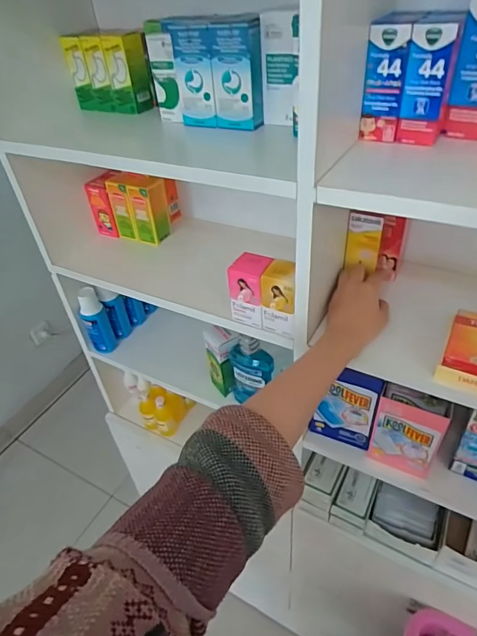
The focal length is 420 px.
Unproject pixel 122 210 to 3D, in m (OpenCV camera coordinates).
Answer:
(-0.212, -0.196, 0.764)

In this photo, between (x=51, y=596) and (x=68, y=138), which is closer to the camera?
(x=51, y=596)

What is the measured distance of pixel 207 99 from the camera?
0.559 m

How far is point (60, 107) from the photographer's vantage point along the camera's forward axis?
69.8 centimetres

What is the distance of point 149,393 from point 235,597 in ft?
2.290

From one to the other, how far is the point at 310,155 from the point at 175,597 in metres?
0.370

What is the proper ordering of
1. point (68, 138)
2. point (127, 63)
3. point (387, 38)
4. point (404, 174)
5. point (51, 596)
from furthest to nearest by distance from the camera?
point (68, 138)
point (127, 63)
point (404, 174)
point (387, 38)
point (51, 596)

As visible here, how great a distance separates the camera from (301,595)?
1.199m

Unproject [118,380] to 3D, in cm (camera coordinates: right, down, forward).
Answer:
(-28.2, 14.8, 98.6)

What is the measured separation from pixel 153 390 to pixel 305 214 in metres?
0.634

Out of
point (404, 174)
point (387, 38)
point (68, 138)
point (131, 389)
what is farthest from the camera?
point (131, 389)

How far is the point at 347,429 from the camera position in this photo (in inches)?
26.02

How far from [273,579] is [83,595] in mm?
1174

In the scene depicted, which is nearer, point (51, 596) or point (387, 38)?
point (51, 596)

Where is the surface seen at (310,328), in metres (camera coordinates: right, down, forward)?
(0.094, 0.014, 0.545)

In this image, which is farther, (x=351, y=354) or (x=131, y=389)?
(x=131, y=389)

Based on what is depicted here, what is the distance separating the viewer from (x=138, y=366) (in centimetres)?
99.9

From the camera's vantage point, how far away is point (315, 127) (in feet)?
1.256

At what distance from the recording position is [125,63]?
62.7 cm

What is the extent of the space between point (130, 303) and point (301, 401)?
0.563 meters

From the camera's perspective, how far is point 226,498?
1.034ft

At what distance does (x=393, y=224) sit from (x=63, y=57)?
1.899ft

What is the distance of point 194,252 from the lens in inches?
30.76
